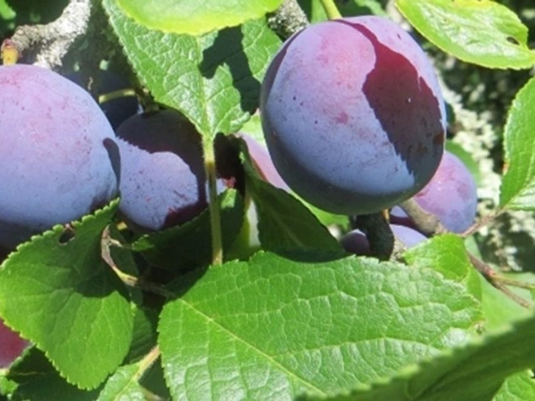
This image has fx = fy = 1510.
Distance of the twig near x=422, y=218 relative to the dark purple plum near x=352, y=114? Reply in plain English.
It comes to 76 millimeters.
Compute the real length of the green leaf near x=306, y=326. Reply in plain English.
My estimate is 74 millimeters.
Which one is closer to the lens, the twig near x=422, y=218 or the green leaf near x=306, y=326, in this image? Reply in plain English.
It's the green leaf.
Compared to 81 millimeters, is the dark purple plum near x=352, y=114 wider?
no
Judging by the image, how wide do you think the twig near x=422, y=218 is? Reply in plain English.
Just about 4 millimeters.
